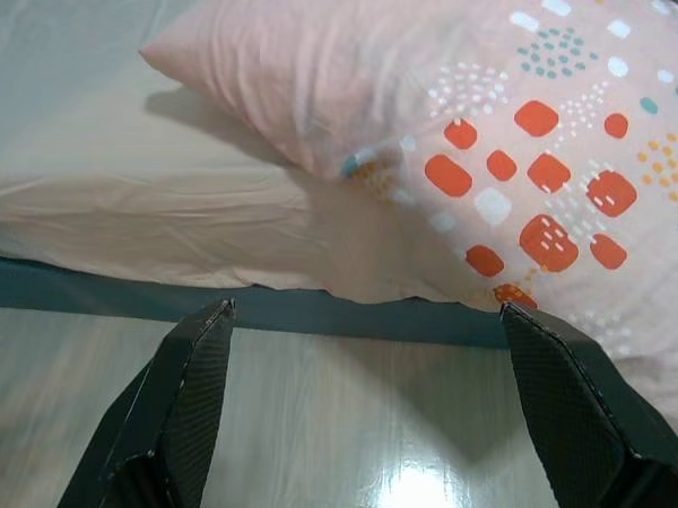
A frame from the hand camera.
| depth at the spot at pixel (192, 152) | 20.8 inches |
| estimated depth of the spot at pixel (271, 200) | 20.2 inches |
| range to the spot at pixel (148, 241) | 23.9 inches |
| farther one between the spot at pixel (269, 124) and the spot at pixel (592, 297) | the spot at pixel (269, 124) |
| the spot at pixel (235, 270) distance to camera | 26.1 inches |
